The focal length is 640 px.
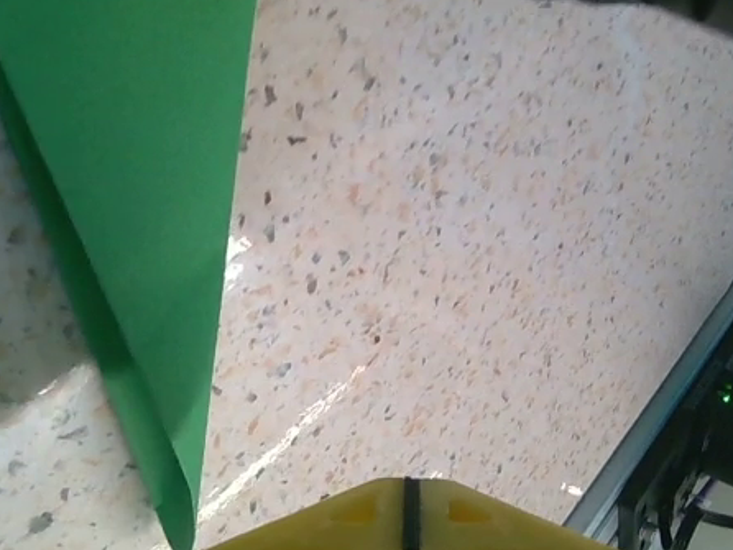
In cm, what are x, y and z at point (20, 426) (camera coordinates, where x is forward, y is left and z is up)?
(10.0, 5.3, -2.3)

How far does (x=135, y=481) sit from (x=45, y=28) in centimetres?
7.7

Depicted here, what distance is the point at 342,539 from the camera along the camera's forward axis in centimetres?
7.1

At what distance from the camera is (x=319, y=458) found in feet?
0.498

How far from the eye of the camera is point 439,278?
0.541 ft

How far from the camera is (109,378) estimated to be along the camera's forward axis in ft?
0.350

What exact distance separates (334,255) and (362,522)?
0.070 meters

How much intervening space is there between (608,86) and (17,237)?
0.176 metres

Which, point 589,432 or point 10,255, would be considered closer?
point 10,255

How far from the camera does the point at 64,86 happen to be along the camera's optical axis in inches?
3.52

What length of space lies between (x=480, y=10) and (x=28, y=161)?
103 mm

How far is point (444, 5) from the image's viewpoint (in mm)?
138

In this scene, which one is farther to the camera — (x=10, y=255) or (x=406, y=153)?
(x=406, y=153)

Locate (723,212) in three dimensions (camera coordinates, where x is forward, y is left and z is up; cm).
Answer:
(32.9, -19.1, 3.3)

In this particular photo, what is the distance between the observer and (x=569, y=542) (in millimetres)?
69

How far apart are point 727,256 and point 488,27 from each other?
0.280 m

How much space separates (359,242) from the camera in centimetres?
14.0

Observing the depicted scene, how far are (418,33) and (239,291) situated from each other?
0.216ft

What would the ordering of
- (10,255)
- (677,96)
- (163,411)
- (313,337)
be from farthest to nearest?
(677,96) → (313,337) → (163,411) → (10,255)

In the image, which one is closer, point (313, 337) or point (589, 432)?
point (313, 337)

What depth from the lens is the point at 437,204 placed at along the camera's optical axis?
15.6 centimetres

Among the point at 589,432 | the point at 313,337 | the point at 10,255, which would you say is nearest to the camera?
the point at 10,255

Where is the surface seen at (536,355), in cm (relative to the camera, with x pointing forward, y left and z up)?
(21.8, -5.9, -2.8)
